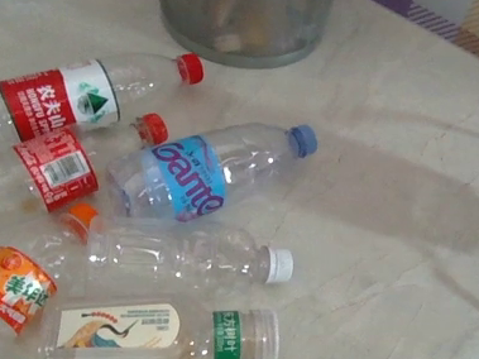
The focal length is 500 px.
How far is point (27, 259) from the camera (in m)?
0.351
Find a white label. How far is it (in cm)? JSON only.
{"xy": [143, 326], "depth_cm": 33.6}
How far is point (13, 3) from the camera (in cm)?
59.5
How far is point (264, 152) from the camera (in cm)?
46.0
